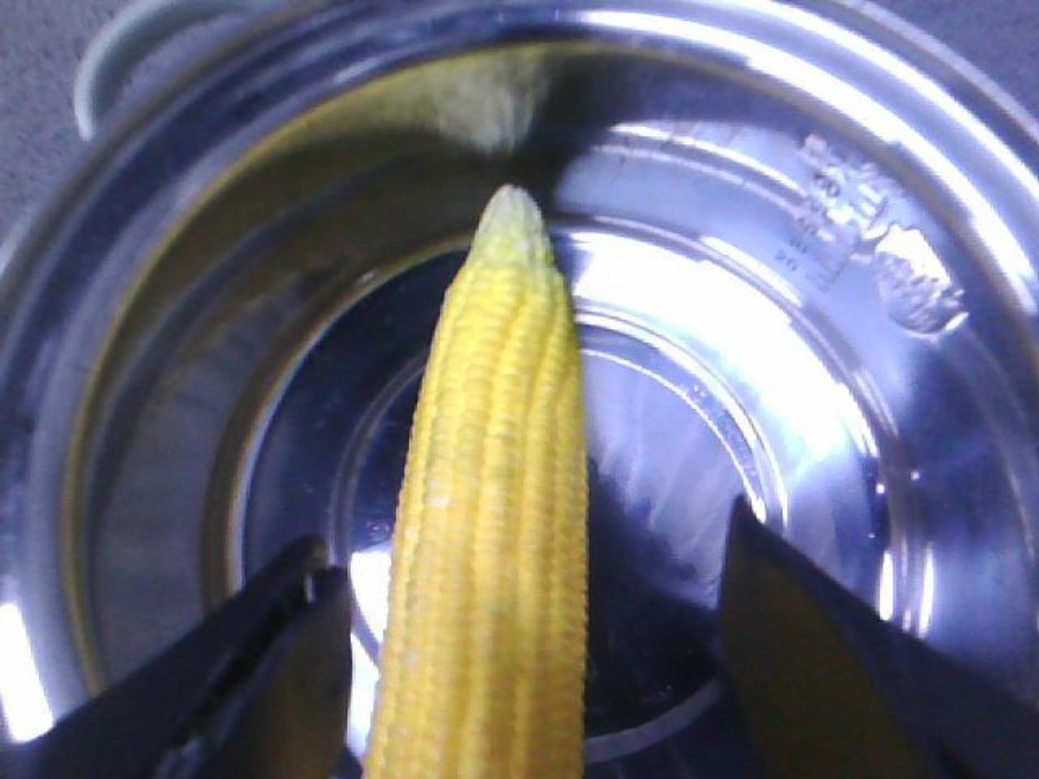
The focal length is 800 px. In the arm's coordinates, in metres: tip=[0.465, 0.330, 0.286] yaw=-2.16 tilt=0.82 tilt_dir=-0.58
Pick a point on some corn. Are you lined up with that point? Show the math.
Corn: at (486, 552)
Going straight down, the gripper lands at: (538, 632)
Gap right in the picture: about -0.010 m
Gap up in the picture: about 0.015 m
Picture right, in the arm's axes = (cos(yaw), sin(yaw)) = (cos(-2.16), sin(-2.16)) = (-0.556, -0.831)
Picture up, in the arm's axes = (-sin(yaw), cos(yaw)) = (0.831, -0.556)
Move = gap right * picture right + gap up * picture up = -0.010 * (-0.556, -0.831) + 0.015 * (0.831, -0.556) = (0.018, 0.000) m
Goal = tip + move = (0.465, 0.330) + (0.018, 0.000) = (0.483, 0.330) m
Length of the move = sqrt(0.018^2 + 0.000^2) = 0.018 m
Lined up (within 0.02 m)? 0.018 < 0.02, so yes
